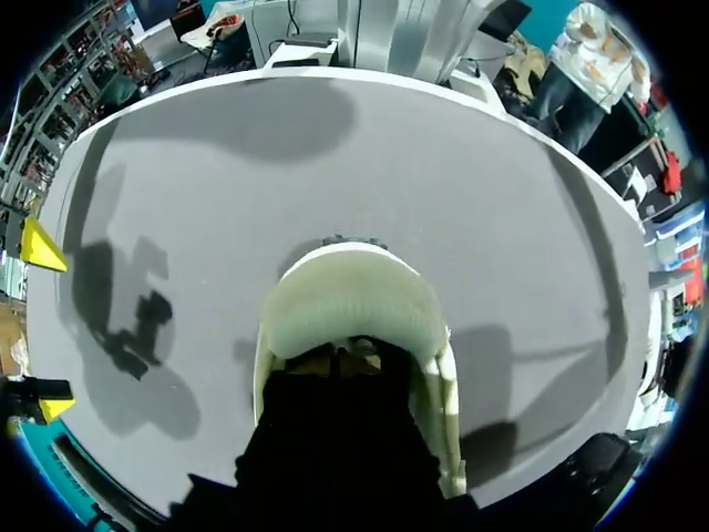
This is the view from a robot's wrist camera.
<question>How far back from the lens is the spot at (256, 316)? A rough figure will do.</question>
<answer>approx. 16 centimeters</answer>
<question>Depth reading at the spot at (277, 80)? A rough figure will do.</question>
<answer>approx. 22 centimeters</answer>
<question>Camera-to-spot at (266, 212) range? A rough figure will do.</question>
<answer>approx. 18 centimeters</answer>
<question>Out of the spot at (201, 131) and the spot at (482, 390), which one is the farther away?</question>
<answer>the spot at (201, 131)</answer>
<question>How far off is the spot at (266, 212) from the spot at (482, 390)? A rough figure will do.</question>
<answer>approx. 23 centimeters</answer>
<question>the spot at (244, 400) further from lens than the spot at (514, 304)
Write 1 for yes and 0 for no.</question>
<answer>0</answer>
